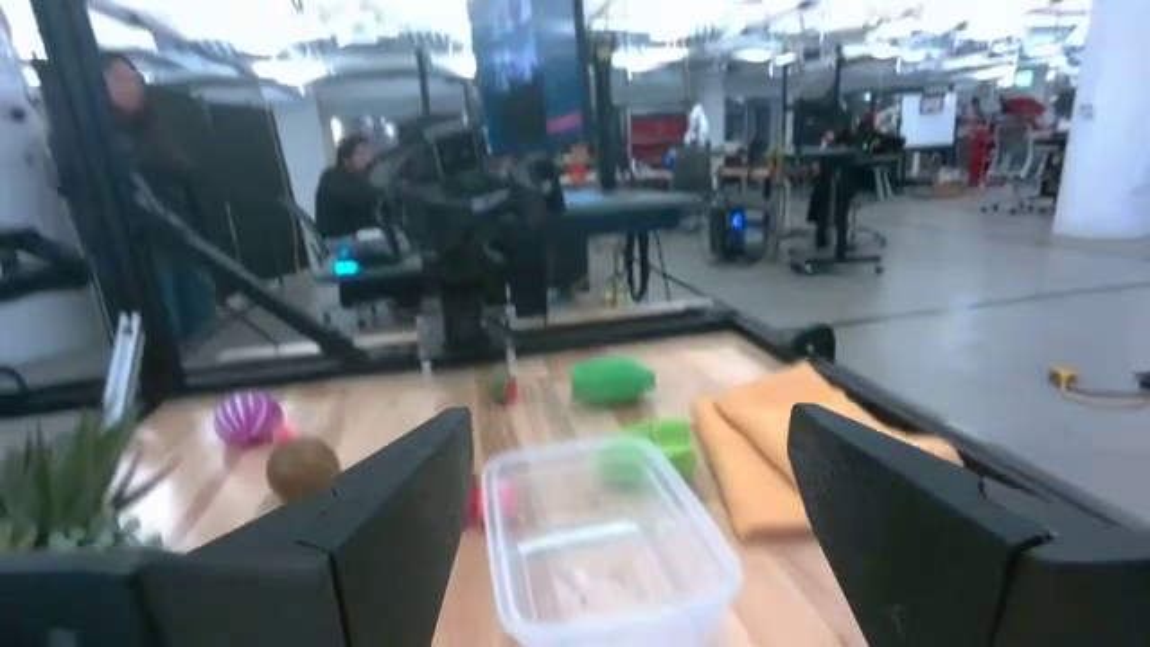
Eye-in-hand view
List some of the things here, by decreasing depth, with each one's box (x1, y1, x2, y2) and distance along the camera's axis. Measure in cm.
office chair: [981, 115, 1035, 214], 544.5 cm
whiteboard: [900, 92, 958, 149], 525.8 cm
white pillar: [692, 65, 726, 147], 501.5 cm
white pillar: [1053, 0, 1150, 239], 443.4 cm
white pillar: [273, 93, 331, 219], 425.2 cm
red strawberry toy: [489, 374, 519, 404], 63.1 cm
bright green object: [570, 356, 656, 408], 59.8 cm
purple striped ball: [214, 392, 284, 448], 55.9 cm
orange cloth: [692, 363, 961, 541], 49.2 cm
green plastic toy: [602, 419, 697, 489], 46.1 cm
bright green object: [624, 419, 697, 480], 46.0 cm
clear plastic container: [483, 437, 742, 647], 39.2 cm
green succulent plant: [0, 415, 169, 552], 32.1 cm

